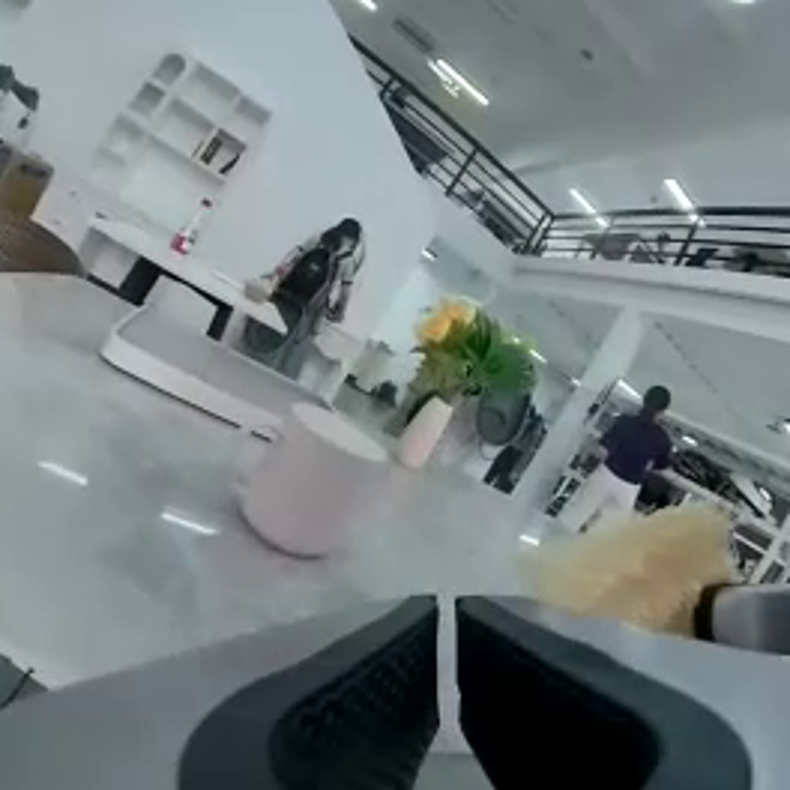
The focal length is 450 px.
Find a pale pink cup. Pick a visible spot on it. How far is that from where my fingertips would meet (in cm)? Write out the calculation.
Where the fingertips would meet: pixel (477, 586), depth ≈ 11.0 cm
Pale pink cup: pixel (318, 483), depth ≈ 30.4 cm
Ahead = object depth − fingertip depth = 30.4 − 11.0 = 19.4 cm
Right of the fingertips ≈ -9.7 cm
Down from the fingertips ≈ 2.0 cm
Straight-line distance = √(ahead² + right² + down²) = √(19.4² + (-9.7)² + 2.0²) = 21.8 cm
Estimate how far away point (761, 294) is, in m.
2.915
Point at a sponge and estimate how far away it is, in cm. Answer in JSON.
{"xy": [635, 570], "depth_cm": 14.3}
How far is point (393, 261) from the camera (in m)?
3.876
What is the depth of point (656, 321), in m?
3.940
